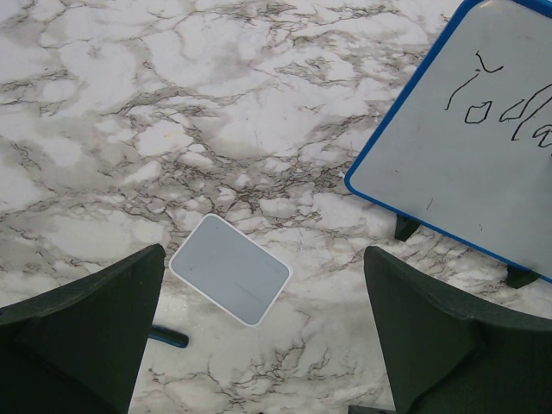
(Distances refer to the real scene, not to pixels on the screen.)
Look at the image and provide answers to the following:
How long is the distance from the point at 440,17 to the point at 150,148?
1.393ft

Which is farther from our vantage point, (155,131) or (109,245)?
(155,131)

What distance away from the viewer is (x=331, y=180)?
38.0 centimetres

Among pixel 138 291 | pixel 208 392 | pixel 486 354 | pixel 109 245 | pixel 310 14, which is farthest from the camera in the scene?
pixel 310 14

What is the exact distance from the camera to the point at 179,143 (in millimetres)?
368

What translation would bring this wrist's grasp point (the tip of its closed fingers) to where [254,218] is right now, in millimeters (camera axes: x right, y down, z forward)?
(-19, -11, 209)

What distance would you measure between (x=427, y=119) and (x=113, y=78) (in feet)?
1.092

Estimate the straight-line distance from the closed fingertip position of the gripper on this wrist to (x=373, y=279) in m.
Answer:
0.048

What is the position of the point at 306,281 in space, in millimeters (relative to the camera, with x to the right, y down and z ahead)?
(29, 72, 349)

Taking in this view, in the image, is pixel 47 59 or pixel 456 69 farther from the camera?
pixel 47 59

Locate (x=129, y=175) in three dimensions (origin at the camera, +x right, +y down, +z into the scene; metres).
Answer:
(-0.156, -0.037, 0.352)

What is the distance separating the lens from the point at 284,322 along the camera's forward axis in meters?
0.336

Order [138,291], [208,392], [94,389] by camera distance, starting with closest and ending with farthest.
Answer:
[94,389], [138,291], [208,392]

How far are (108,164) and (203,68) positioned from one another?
15.5 cm

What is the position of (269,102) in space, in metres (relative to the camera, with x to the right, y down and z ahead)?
(-0.011, -0.127, 0.395)

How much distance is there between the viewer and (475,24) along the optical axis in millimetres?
204

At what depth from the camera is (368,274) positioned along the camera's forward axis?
14.3 centimetres

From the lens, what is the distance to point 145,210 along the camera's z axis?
345mm

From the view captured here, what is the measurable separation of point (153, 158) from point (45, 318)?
0.308 m

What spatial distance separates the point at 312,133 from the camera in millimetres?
392

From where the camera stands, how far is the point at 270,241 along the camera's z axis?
1.162ft

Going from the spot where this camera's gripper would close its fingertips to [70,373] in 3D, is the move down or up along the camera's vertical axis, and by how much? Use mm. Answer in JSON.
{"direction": "down", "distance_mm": 21}

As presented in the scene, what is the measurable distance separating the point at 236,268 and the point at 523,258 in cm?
29.5

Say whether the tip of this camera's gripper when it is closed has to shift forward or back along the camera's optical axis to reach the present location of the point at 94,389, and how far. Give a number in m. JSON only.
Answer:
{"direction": "back", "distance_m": 0.056}

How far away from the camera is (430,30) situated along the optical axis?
45.3cm

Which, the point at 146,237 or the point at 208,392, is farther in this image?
the point at 146,237

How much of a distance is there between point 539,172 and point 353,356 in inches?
9.13
